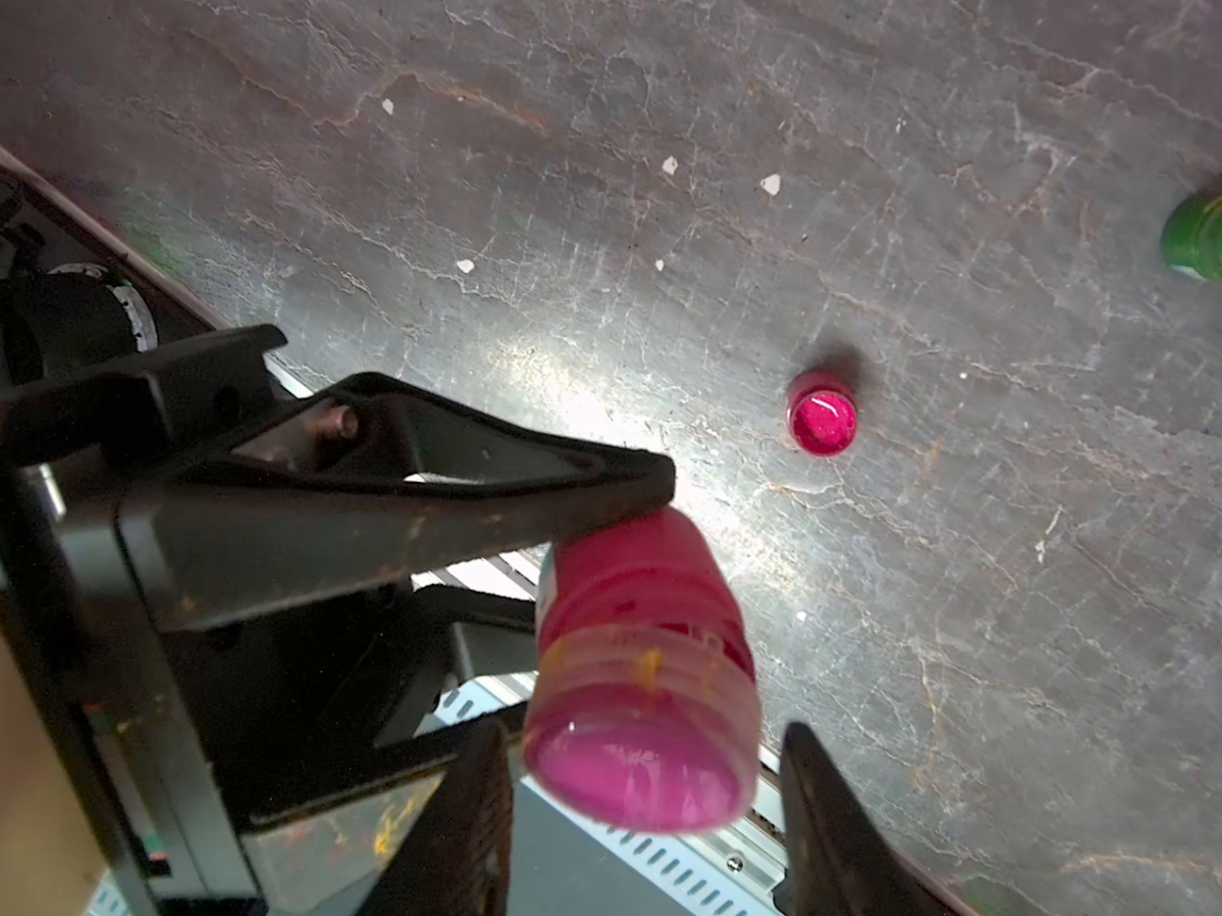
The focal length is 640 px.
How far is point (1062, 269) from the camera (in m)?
0.29
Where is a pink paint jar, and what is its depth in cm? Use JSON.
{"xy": [637, 605], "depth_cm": 9.4}
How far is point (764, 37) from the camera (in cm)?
28.0
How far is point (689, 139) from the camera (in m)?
0.30
